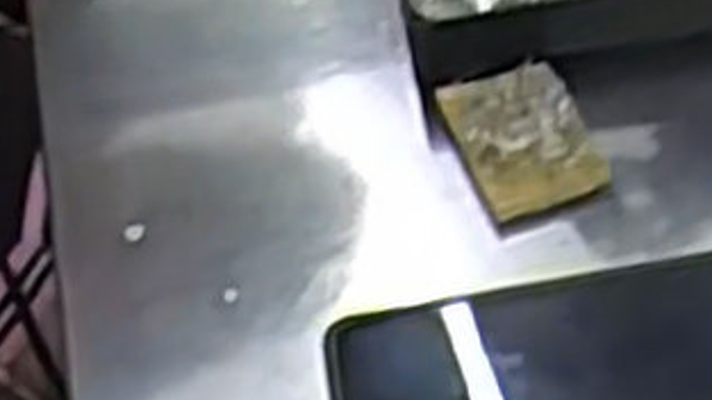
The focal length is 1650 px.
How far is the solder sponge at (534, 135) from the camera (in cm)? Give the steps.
Opposite edges: (491, 75), (558, 210)
True size: about 4.2 cm
Size in the image = sqrt((558 - 491)^2 + (210 - 75)^2) = 151 px
Distance = focal length * true size / size in the image = 1650 * 4.2 / 151 = 45.9 cm
